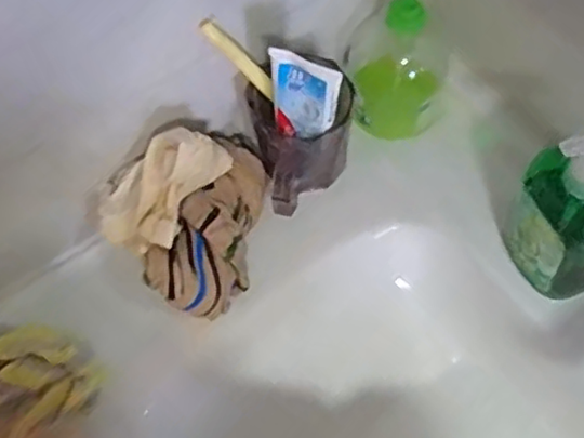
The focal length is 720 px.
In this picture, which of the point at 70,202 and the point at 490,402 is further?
the point at 490,402

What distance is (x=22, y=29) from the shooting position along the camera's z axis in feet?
1.347

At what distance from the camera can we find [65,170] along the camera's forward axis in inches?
20.21

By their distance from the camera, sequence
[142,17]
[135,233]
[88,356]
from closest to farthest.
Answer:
1. [142,17]
2. [88,356]
3. [135,233]

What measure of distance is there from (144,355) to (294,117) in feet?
0.708

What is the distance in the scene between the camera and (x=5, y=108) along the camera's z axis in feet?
1.464

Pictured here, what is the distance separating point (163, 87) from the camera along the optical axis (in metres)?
0.514

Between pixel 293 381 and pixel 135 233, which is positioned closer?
pixel 135 233

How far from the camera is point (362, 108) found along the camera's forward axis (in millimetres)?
612

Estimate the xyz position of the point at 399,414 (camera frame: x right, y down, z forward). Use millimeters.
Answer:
(94, 169, 627)

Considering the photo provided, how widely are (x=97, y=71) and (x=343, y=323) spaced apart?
287 mm

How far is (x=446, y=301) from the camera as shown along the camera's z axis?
0.618m

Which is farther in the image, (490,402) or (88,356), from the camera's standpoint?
(490,402)

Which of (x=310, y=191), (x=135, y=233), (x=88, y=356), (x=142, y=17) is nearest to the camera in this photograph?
(x=142, y=17)

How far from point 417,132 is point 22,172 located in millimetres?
313

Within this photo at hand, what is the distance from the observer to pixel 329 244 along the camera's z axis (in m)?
0.604

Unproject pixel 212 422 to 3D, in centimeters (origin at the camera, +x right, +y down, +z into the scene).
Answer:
(-6.1, 16.1, 60.2)

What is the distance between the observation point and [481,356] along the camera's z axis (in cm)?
61.9

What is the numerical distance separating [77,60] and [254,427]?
32.7cm

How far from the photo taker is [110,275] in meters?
0.566

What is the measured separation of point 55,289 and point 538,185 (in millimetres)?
384

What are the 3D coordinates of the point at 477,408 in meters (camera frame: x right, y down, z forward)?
(0.162, 0.165, 0.619)

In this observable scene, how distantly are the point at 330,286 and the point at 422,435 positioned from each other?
0.154 m
